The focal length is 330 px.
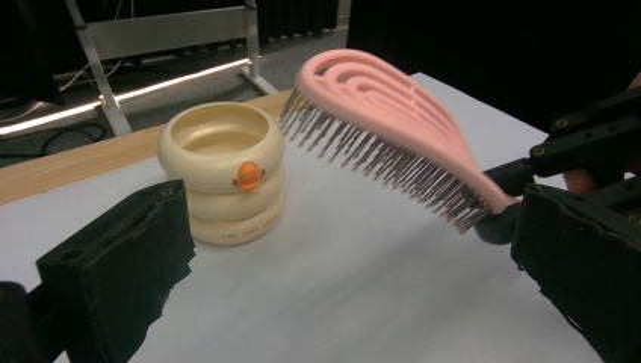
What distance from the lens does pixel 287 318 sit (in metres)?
0.255

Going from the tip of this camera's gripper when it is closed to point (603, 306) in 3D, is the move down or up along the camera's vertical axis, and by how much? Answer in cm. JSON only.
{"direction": "down", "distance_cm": 1.7}

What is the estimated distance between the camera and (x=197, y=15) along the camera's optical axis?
1527mm

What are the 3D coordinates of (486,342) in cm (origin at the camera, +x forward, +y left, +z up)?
(25.2, -12.8, -12.4)

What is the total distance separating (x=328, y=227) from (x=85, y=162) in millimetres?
314

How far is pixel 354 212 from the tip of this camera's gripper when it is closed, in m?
0.233

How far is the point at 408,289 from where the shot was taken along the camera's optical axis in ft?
0.923

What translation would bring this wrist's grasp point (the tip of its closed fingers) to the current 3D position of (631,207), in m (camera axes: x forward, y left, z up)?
(0.033, -0.130, -0.004)

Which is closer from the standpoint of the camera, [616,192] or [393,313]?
[616,192]

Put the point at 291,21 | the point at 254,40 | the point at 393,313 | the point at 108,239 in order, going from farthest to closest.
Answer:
1. the point at 291,21
2. the point at 254,40
3. the point at 393,313
4. the point at 108,239

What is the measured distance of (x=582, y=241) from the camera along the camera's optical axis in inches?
2.74

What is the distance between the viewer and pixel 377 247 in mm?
313

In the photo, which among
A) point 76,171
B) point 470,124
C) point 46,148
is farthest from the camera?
point 46,148

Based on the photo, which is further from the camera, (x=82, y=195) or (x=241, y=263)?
(x=82, y=195)

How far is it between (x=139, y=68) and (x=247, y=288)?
2.045 m

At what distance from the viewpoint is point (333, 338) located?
0.806 feet

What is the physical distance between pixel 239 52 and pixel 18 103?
1200 millimetres

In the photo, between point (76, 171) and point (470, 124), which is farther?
point (470, 124)

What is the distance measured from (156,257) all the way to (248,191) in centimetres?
19.0

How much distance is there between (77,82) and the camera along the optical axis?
5.337 ft

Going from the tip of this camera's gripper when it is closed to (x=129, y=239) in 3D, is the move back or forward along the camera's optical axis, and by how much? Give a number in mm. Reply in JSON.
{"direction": "back", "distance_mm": 49}

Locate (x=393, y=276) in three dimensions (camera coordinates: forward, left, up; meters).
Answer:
(0.290, -0.065, -0.083)

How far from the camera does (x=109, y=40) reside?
4.584ft

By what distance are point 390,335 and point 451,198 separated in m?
0.145

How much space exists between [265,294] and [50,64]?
180.9 centimetres

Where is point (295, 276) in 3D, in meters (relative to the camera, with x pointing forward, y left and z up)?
(0.283, 0.022, -0.081)

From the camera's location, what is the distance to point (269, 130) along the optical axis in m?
0.271
